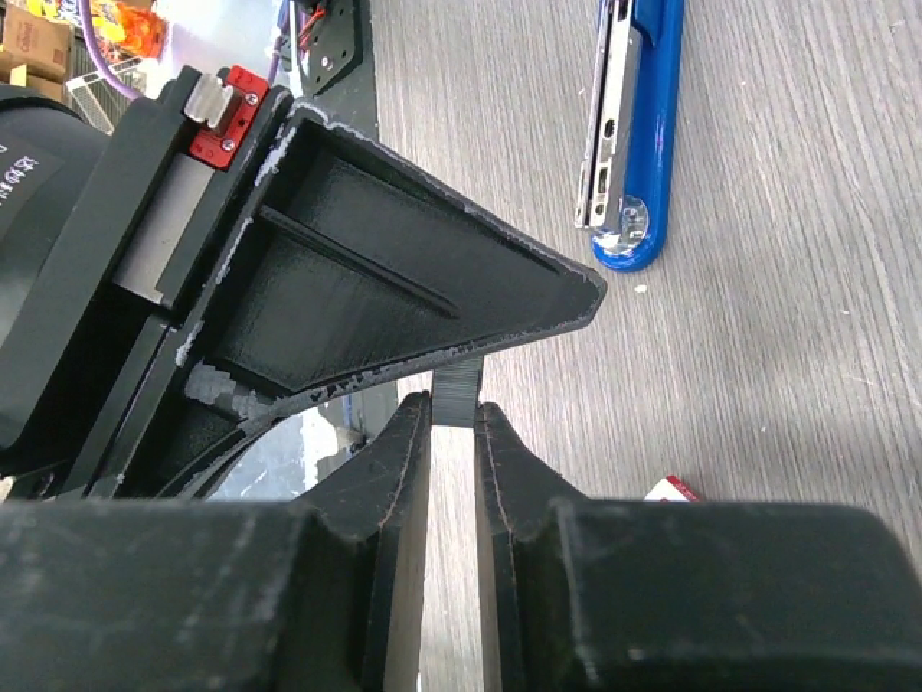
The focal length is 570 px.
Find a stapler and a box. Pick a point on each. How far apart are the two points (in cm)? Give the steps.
Stapler: pixel (625, 176), depth ≈ 25.9 cm
Box: pixel (36, 42), depth ≈ 222.0 cm
Offset across the image ≈ 209.4 cm
Depth offset = 222.0 - 25.9 = 196.1 cm
Total distance = sqrt(offset across the image^2 + depth offset^2) = sqrt(209.4^2 + 196.1^2) = 286.9 cm
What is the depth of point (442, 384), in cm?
14.2
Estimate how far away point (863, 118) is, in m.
0.21
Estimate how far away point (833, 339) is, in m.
0.21
